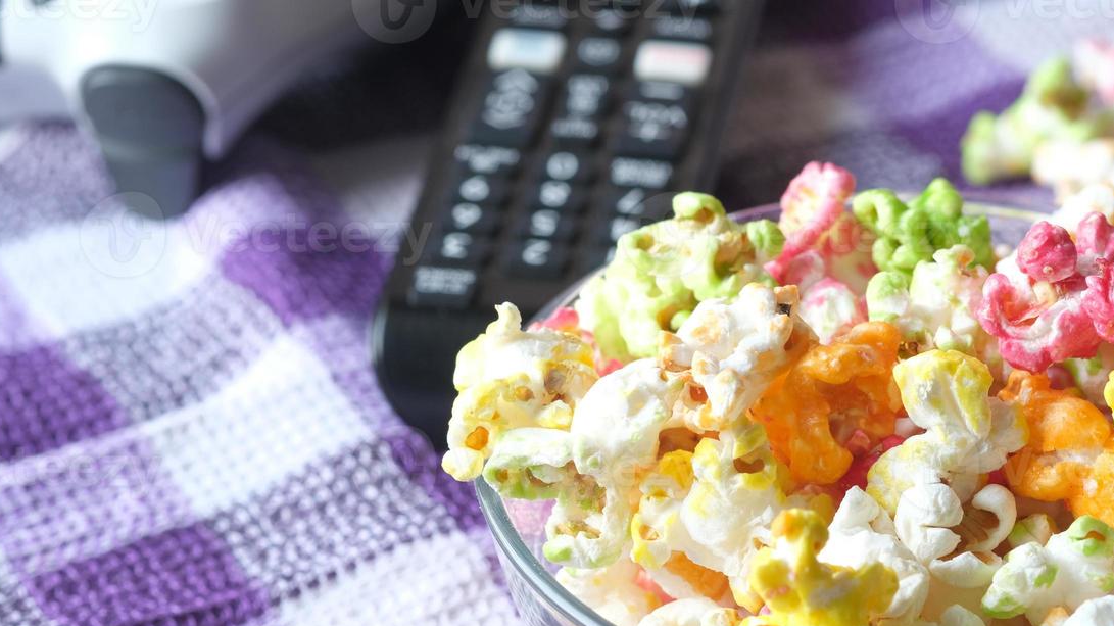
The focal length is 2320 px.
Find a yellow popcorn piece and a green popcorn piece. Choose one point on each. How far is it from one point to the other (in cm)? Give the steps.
Yellow popcorn piece: pixel (819, 620), depth ≈ 30.1 cm
Green popcorn piece: pixel (673, 274), depth ≈ 34.3 cm
Gap in the image plane ≈ 5.3 cm
Depth gap = 34.3 - 30.1 = 4.2 cm
Total distance = √(gap in the image plane² + depth gap²) = √(5.3² + 4.2²) = 6.8 cm
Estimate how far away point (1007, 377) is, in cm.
33.7
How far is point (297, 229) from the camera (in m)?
0.482
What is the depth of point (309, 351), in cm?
44.6
